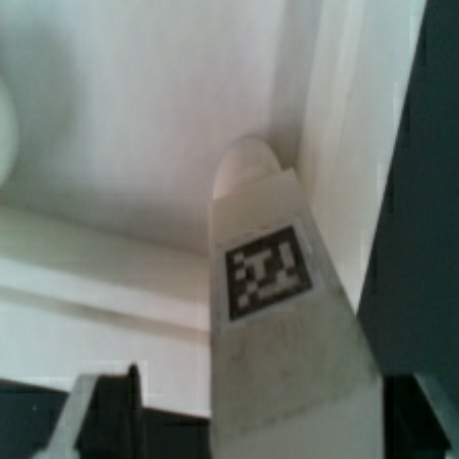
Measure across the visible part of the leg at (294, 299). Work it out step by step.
Physical size ≈ 3.3 cm
Endpoints: (209, 301), (347, 299)
Size in pixels = sqrt((347 - 209)^2 + (301 - 299)^2) = 138 px
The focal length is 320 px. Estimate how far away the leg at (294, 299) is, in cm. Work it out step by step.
Distance = focal length * physical size / size in pixels = 320 * 3.3 / 138 = 7.7 cm
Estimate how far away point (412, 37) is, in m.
0.110
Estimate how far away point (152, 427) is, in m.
0.174
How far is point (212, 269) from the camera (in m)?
0.093
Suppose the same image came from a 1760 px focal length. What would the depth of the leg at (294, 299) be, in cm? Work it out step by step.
Distance = focal length * physical size / size in pixels = 1760 * 3.3 / 138 = 42.1 cm
